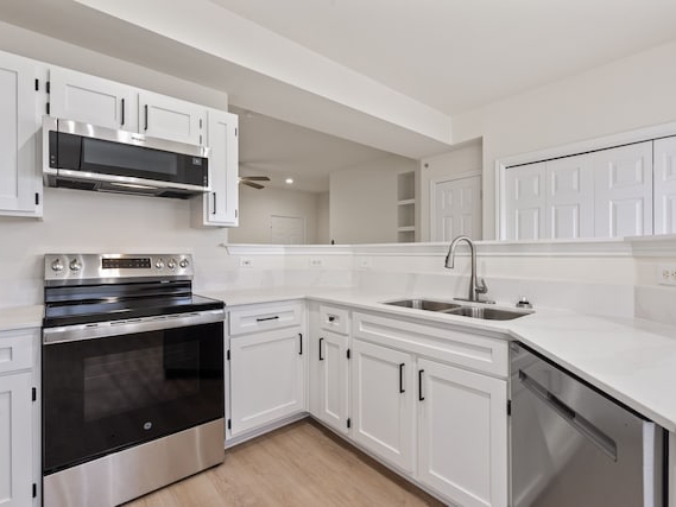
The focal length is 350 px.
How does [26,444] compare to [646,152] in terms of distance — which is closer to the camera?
[26,444]

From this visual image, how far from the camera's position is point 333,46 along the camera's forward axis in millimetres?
2537

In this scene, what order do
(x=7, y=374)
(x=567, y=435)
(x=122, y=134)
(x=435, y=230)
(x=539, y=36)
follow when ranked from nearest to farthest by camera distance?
(x=567, y=435), (x=7, y=374), (x=122, y=134), (x=539, y=36), (x=435, y=230)

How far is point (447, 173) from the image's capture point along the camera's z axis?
167 inches

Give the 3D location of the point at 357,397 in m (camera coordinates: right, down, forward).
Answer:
(0.11, 0.82, 2.01)

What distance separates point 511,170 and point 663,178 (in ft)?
3.85

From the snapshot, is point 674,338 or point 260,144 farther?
point 260,144

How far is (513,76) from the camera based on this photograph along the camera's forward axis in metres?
3.00

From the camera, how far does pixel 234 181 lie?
7.96 ft

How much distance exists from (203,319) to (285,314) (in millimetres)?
560

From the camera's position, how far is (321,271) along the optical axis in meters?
3.00

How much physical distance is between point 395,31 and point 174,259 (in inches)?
83.4

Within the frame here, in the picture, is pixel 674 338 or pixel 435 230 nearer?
pixel 674 338

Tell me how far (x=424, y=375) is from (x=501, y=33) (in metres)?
2.36

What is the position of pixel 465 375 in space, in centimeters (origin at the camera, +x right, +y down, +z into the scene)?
(54, 51, 147)

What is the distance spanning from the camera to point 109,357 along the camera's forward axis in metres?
1.63

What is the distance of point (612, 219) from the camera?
9.20ft

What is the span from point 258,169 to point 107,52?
164 inches

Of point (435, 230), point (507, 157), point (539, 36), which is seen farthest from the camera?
point (435, 230)

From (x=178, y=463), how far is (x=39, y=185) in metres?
1.55

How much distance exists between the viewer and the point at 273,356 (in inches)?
88.8

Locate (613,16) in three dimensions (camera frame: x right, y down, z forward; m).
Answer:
(1.78, -1.54, 2.22)

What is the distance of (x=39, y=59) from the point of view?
1.95 meters
